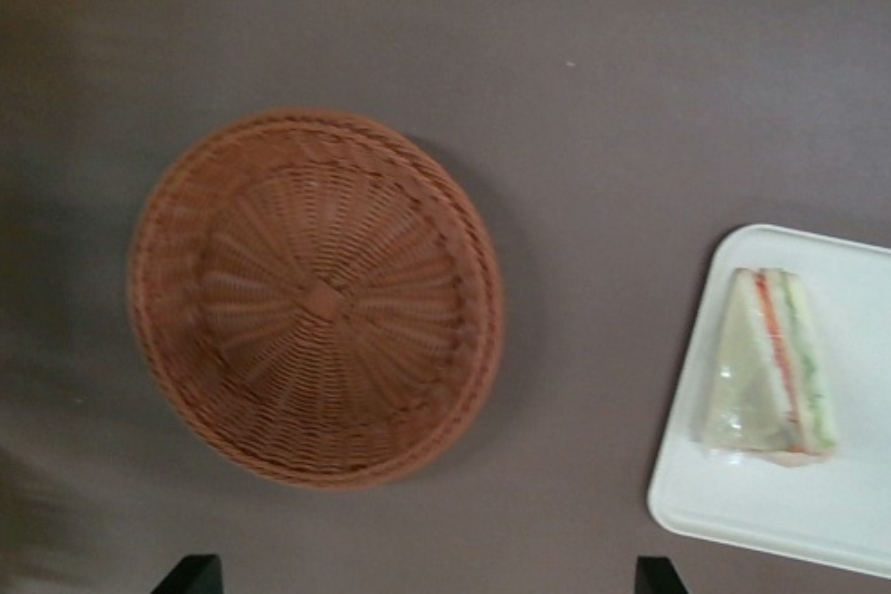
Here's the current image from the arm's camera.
The breadth of the round reddish-brown basket is about 11.4 inches.
The estimated depth of the round reddish-brown basket from the camera is 22.8 inches.
